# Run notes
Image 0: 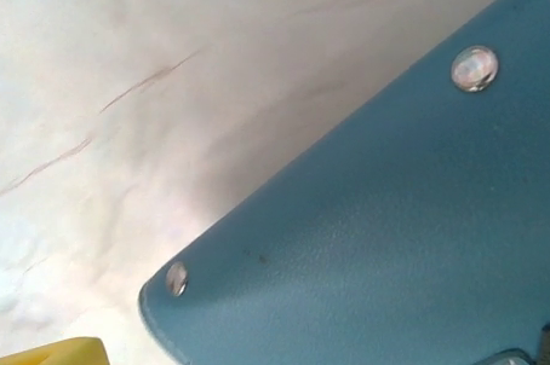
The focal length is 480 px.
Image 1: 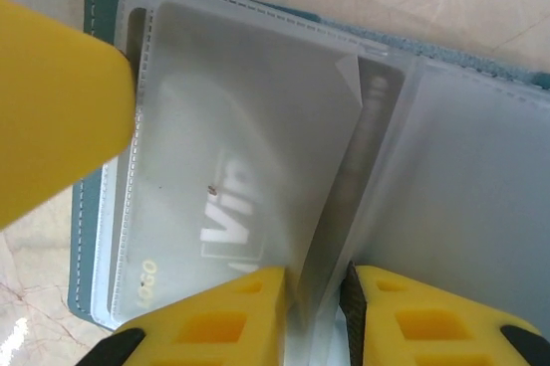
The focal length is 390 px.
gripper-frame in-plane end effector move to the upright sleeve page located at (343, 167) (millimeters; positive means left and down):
-5, -32
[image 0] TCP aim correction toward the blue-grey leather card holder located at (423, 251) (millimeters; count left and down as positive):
-18, -21
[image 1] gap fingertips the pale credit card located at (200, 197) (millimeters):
35
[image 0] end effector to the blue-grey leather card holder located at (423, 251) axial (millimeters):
6
